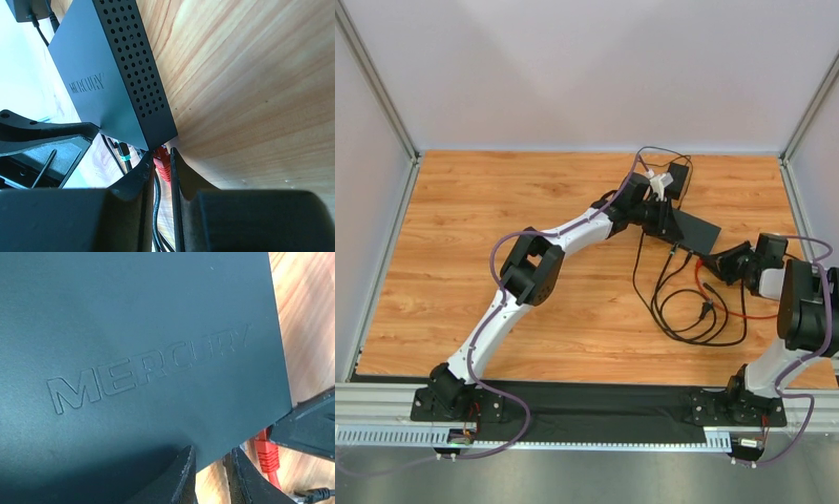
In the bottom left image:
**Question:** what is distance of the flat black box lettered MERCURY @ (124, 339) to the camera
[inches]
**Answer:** 5.2 in

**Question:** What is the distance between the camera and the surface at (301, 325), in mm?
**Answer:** 263 mm

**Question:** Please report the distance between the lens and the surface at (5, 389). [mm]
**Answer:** 105 mm

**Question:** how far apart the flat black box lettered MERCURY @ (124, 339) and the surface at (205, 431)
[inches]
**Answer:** 2.2 in

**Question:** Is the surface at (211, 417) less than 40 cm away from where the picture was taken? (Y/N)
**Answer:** Y

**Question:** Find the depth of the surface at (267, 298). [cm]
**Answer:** 19.1 cm

